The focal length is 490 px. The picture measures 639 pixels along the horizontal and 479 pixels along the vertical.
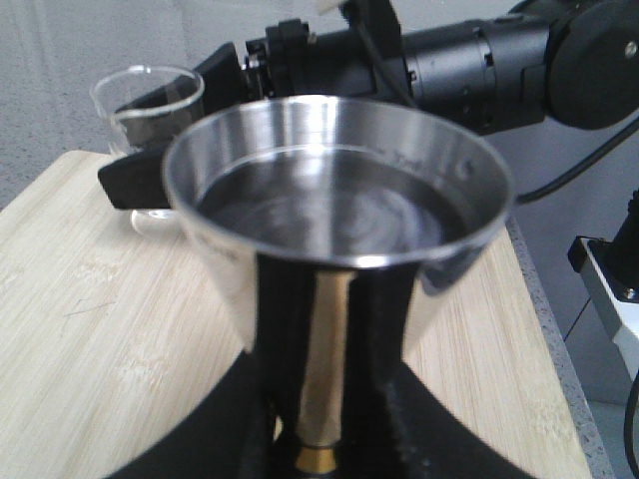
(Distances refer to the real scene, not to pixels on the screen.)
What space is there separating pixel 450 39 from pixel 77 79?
354mm

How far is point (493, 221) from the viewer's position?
8.2 centimetres

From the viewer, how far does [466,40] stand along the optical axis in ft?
0.737

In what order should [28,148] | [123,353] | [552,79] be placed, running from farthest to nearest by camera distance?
[28,148] > [552,79] > [123,353]

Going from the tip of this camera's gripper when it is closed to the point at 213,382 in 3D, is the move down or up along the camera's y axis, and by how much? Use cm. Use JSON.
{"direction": "down", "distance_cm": 3.1}

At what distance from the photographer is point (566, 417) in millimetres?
197

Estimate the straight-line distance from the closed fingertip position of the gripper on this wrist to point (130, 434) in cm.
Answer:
9.7

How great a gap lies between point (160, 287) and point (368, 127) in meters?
0.161

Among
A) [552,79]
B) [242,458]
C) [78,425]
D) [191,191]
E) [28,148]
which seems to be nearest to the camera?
[242,458]

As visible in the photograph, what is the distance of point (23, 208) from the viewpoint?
265 mm

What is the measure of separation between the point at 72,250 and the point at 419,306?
0.221 m

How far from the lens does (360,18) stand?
202 millimetres

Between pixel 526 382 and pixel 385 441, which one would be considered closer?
pixel 385 441

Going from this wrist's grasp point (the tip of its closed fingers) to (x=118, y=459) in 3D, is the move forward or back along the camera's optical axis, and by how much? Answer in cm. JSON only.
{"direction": "forward", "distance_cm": 5.0}

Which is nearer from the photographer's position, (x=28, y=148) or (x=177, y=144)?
(x=177, y=144)

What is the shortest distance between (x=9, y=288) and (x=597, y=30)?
0.279 meters

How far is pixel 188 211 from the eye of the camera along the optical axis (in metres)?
0.075

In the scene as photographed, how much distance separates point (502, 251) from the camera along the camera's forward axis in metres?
0.279

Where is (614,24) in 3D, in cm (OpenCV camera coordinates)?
(12.5, -8.3, 21.0)

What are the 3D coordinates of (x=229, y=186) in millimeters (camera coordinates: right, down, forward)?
(-18, -6, 95)

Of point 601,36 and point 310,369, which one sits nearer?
point 310,369

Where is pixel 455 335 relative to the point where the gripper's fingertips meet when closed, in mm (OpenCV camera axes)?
(62, 20, 108)

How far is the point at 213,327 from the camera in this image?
0.702ft

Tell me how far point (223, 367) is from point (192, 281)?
52 millimetres

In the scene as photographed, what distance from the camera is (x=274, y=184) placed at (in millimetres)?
101

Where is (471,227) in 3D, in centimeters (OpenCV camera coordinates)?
(2.7, 0.1, 8.9)

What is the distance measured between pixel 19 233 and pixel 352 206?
215 millimetres
